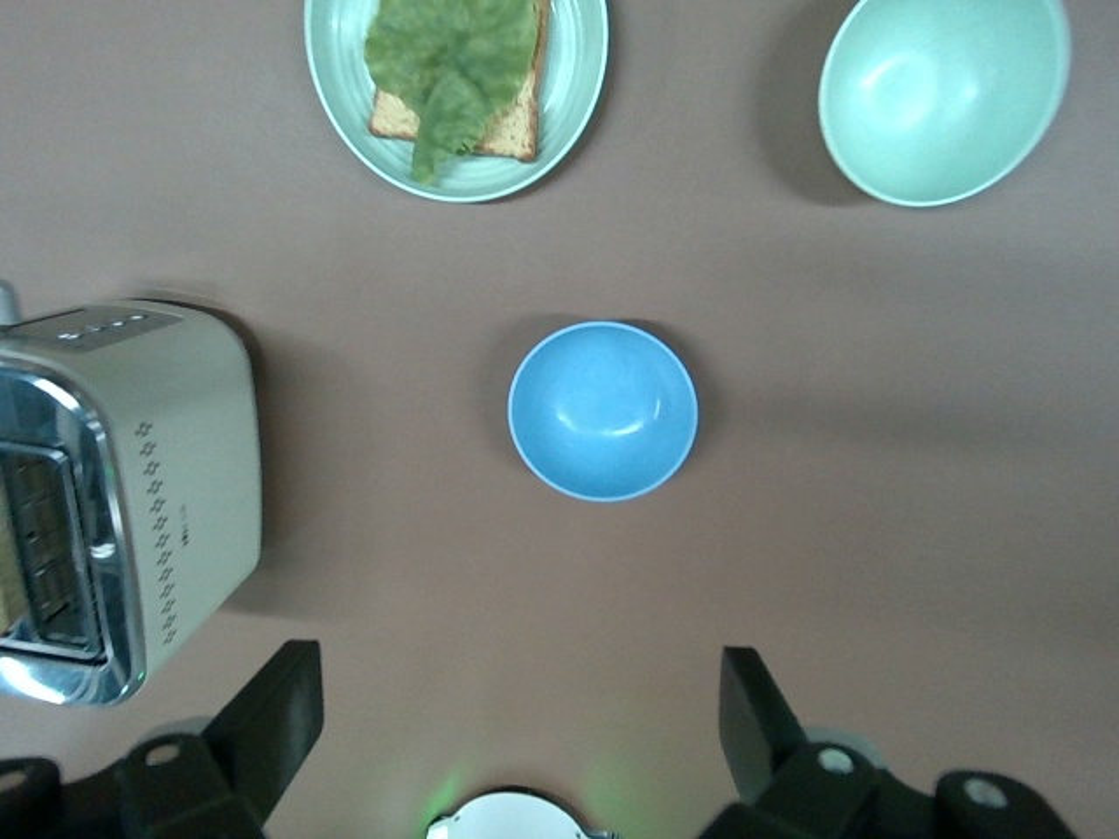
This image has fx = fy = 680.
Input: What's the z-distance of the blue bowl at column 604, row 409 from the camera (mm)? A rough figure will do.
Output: about 529mm
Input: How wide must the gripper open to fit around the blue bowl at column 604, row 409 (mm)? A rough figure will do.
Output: about 138mm
